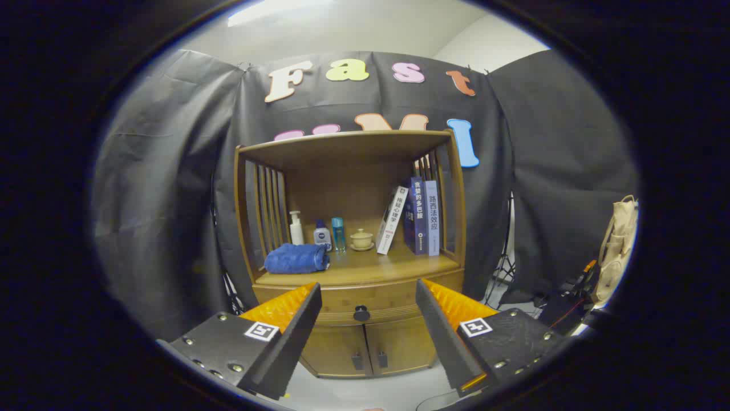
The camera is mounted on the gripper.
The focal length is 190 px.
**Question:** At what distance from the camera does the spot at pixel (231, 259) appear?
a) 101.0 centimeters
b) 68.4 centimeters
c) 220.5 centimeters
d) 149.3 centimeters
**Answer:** b)

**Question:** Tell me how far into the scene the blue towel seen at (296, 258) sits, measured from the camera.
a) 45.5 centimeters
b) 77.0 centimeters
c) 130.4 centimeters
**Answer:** a)

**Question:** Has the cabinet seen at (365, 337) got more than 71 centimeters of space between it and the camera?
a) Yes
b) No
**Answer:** b)

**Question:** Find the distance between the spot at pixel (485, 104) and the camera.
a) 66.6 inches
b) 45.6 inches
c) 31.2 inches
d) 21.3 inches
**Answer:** c)

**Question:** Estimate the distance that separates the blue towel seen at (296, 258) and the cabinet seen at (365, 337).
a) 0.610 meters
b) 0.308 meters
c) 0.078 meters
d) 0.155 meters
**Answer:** b)

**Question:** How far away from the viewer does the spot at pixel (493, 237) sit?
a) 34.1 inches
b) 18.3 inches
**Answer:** a)

